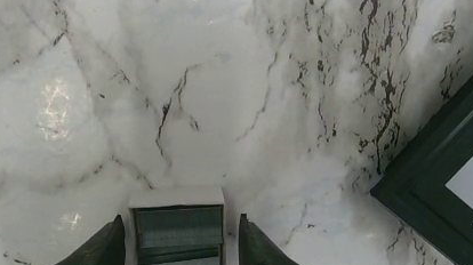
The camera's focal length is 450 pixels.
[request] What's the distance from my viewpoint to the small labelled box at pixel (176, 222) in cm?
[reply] around 13.9 cm
